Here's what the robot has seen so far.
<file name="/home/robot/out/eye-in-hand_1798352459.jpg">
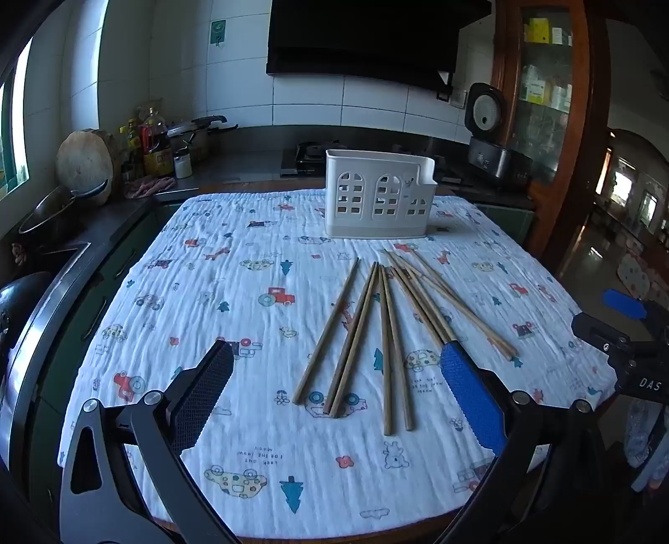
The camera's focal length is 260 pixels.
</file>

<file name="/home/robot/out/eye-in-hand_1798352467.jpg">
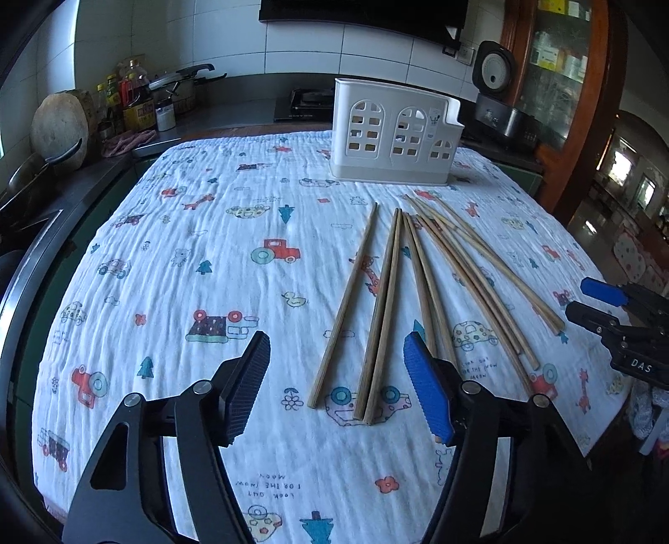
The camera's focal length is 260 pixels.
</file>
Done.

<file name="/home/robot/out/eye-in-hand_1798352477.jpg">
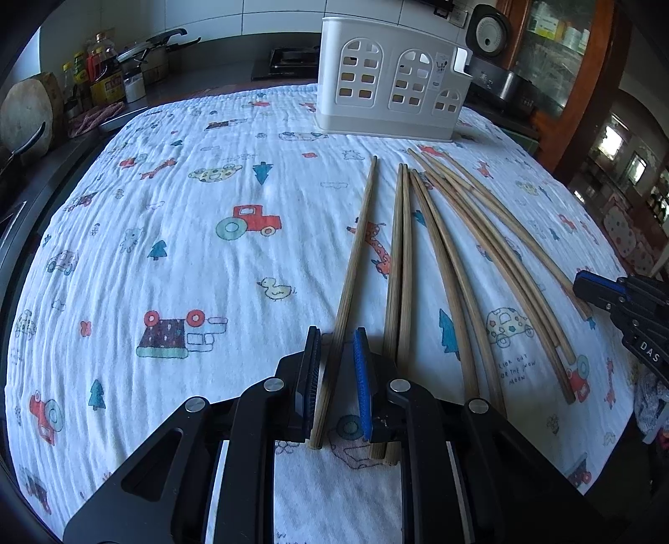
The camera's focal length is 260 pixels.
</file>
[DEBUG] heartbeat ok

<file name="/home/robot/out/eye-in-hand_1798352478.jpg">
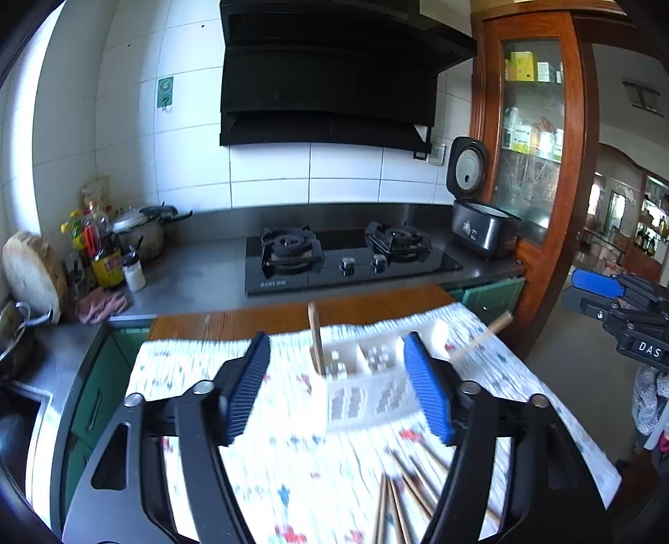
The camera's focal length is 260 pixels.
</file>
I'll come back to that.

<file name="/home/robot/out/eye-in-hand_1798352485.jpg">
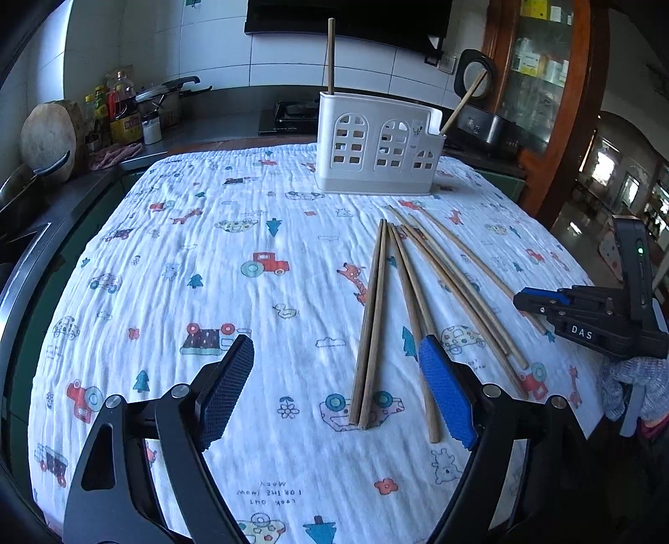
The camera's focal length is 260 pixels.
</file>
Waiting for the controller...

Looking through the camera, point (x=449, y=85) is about 102 centimeters away.
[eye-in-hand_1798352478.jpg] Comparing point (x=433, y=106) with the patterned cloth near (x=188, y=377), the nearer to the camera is the patterned cloth near (x=188, y=377).
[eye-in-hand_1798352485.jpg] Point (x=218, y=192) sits 34 centimeters from the camera.
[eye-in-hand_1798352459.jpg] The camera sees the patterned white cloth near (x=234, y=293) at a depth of 32 centimeters.
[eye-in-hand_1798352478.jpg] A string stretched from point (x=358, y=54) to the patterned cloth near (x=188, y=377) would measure 114 centimeters.
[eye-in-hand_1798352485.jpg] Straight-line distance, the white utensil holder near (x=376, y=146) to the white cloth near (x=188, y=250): 27 centimeters.
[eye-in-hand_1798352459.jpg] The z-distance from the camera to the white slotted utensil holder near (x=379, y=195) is 40 centimeters.
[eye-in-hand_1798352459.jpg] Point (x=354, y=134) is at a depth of 113 centimeters.
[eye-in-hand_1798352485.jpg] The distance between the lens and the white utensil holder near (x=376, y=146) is 32 centimeters.
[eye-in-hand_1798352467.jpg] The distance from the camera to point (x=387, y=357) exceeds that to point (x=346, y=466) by 5 centimeters.
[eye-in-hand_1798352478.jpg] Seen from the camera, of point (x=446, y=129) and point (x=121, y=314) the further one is point (x=446, y=129).
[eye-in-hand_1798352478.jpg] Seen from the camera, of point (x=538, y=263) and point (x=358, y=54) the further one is point (x=538, y=263).
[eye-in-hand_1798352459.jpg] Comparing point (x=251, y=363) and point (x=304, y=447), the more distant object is point (x=251, y=363).
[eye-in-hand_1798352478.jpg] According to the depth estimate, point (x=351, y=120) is 90 centimeters from the camera.
